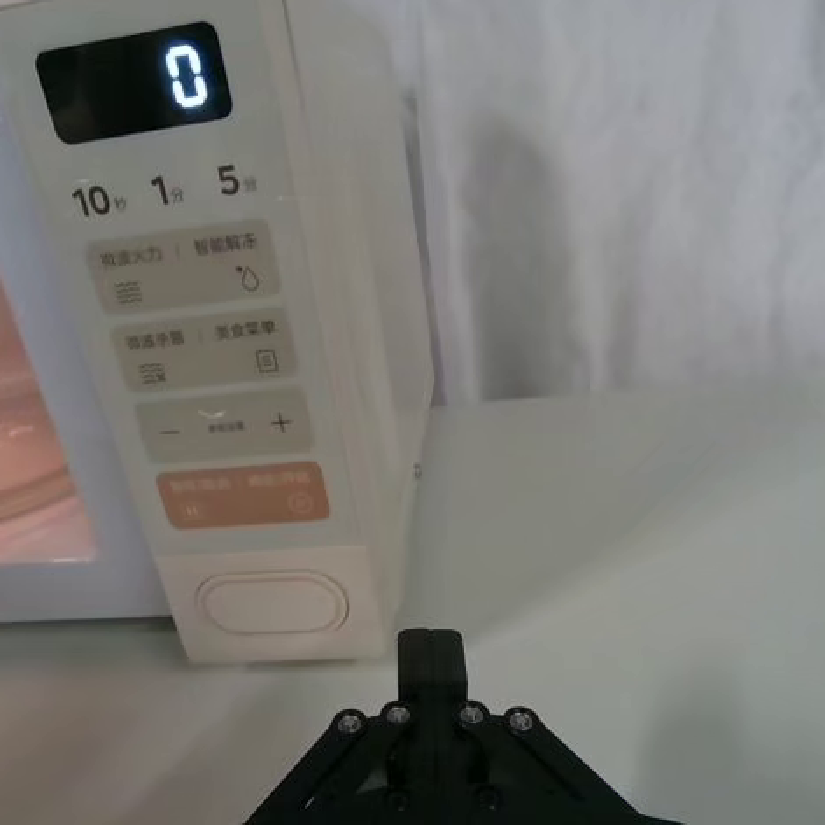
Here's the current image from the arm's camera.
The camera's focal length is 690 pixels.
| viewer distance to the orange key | 0.234 m. |
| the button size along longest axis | 0.056 m. |
